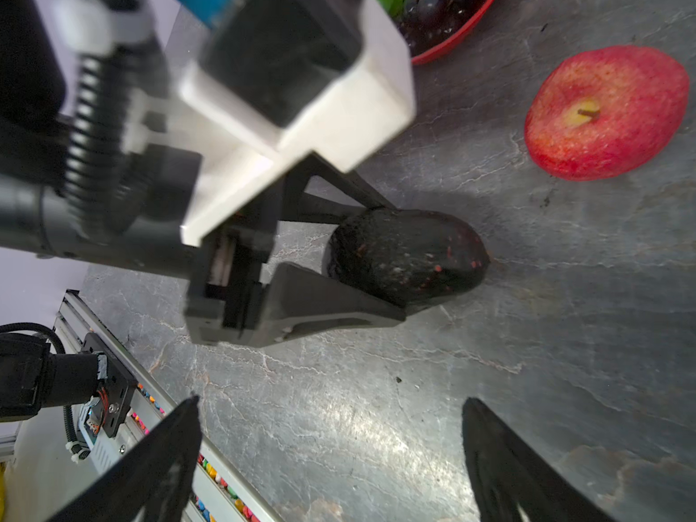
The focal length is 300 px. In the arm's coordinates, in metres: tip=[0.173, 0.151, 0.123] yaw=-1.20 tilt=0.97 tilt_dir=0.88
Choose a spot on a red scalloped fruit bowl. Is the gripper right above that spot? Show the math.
Red scalloped fruit bowl: pixel (439, 50)
Spot straight below the gripper: (436, 386)
Offset right in the image ≈ 0.040 m
Offset up in the image ≈ 0.180 m
Image right, in the arm's axes = (cos(yaw), sin(yaw)) = (cos(-1.20), sin(-1.20)) = (0.362, -0.932)
Image up, in the arm's axes = (-sin(yaw), cos(yaw)) = (0.932, 0.362)
Move = offset right × image right + offset up × image up = 0.040 × (0.362, -0.932) + 0.180 × (0.932, 0.362) = (0.182, 0.028) m
Goal = tip + move = (0.173, 0.151) + (0.182, 0.028) = (0.355, 0.179) m
Distance to move = √(0.182² + 0.028²) = 0.184 m
Lined up (within 0.02 m)? 0.184 ≥ 0.02, so no
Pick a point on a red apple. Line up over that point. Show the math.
Red apple: pixel (606, 111)
Spot straight below the gripper: (436, 386)
Offset right in the image ≈ 0.099 m
Offset up in the image ≈ 0.106 m
Image right, in the arm's axes = (cos(yaw), sin(yaw)) = (cos(-1.20), sin(-1.20)) = (0.362, -0.932)
Image up, in the arm's axes = (-sin(yaw), cos(yaw)) = (0.932, 0.362)
Move = offset right × image right + offset up × image up = 0.099 × (0.362, -0.932) + 0.106 × (0.932, 0.362) = (0.135, -0.054) m
Goal = tip + move = (0.173, 0.151) + (0.135, -0.054) = (0.308, 0.097) m
Distance to move = √(0.135² + (-0.054)²) = 0.145 m
Lined up before moving (within 0.02 m)? 0.145 ≥ 0.02, so no
